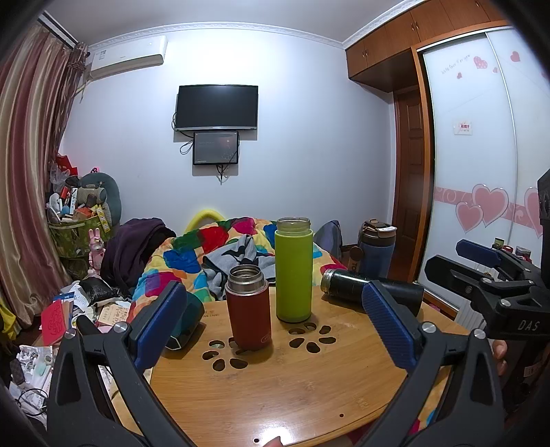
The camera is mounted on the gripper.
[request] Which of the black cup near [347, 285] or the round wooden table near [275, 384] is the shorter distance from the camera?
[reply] the round wooden table
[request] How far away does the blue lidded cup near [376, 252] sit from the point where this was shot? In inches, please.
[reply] approx. 15.2 inches
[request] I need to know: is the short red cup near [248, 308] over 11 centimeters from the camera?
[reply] yes
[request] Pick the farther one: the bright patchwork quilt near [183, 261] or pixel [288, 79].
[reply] pixel [288, 79]
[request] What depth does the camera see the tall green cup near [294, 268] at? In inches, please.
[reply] approx. 12.9 inches
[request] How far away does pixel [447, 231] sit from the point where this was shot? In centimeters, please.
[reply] approx. 114.9 centimeters
